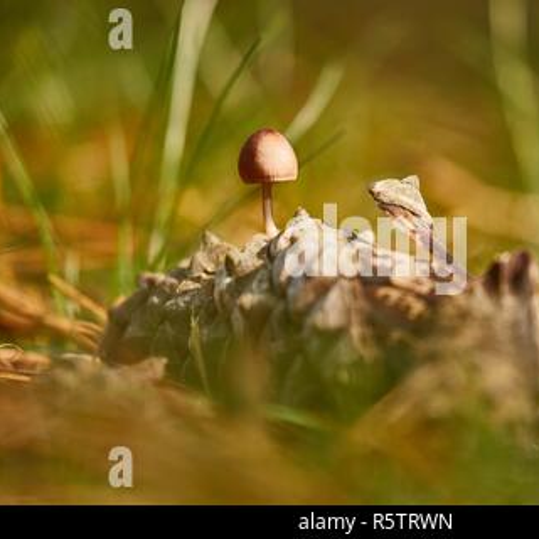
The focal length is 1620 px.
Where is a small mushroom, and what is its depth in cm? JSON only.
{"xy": [268, 167], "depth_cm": 26.3}
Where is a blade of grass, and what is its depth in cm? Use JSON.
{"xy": [206, 137], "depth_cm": 30.9}
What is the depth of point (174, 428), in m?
0.242
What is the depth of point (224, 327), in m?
0.249
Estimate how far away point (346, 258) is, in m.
0.245
